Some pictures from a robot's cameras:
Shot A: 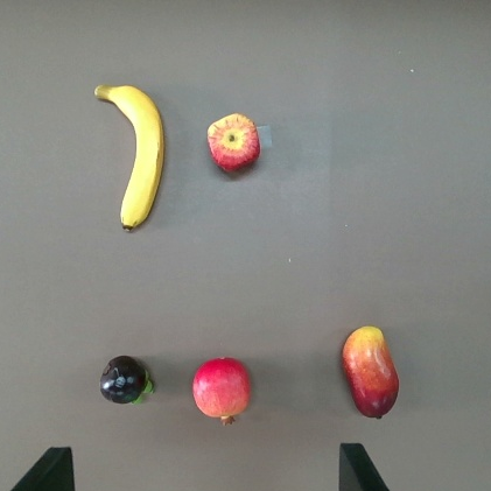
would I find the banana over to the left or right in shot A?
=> left
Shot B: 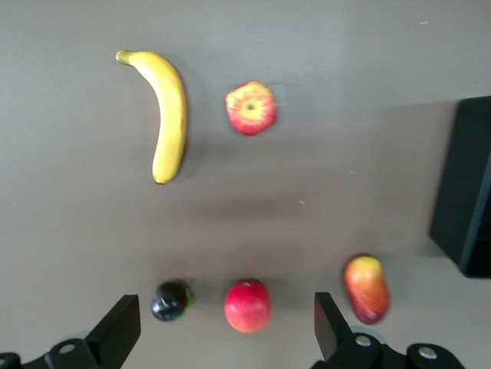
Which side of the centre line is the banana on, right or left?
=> left
